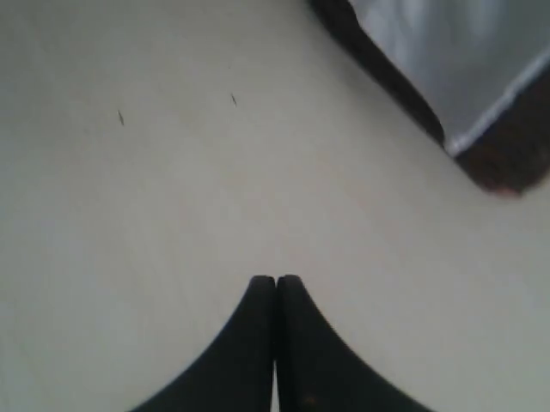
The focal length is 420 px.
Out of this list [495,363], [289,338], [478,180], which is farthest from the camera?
[478,180]

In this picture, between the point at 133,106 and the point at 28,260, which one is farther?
the point at 133,106

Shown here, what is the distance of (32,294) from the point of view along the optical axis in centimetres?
32.5

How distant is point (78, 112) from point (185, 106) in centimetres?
9.6

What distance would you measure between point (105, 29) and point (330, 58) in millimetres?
229

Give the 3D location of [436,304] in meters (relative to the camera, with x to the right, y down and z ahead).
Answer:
(0.129, 0.091, 0.339)

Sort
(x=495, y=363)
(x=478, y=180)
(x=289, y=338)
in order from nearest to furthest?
(x=289, y=338) → (x=495, y=363) → (x=478, y=180)

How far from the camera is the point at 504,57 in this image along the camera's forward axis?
11.04 inches

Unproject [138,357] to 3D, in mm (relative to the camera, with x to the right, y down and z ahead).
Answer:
(-98, 122, 311)

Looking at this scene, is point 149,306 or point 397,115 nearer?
point 149,306

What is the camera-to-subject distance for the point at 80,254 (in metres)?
0.340

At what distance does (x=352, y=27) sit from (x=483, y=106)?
15.0 centimetres

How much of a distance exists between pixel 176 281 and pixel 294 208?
0.115m

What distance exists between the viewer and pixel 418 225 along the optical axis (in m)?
0.368

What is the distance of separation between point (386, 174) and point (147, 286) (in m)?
0.227

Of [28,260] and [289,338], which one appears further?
[28,260]

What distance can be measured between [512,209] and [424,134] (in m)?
0.102

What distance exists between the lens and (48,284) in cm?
32.9

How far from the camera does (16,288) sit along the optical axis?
0.326 meters

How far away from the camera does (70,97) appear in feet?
1.302

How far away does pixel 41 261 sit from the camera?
33.6 cm

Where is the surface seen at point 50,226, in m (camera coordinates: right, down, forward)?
(-0.182, 0.030, 0.347)

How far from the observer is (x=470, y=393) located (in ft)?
1.017
